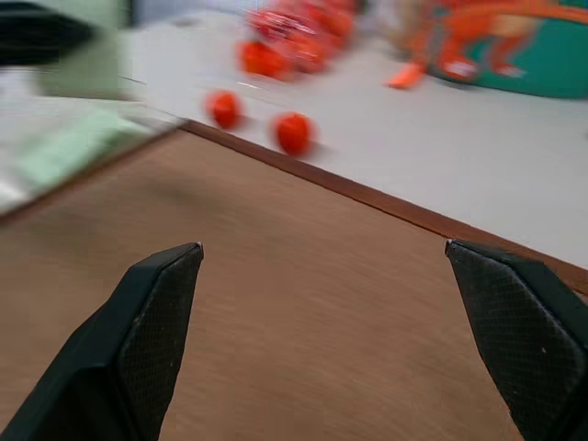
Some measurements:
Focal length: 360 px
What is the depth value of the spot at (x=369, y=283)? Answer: 21.4 centimeters
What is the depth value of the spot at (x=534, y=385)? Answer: 6.6 centimeters
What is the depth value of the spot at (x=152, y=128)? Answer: 39.3 centimeters
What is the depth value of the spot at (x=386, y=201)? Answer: 26.7 centimeters
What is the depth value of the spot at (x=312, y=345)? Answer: 18.7 centimeters
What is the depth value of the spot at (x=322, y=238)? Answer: 24.4 centimeters
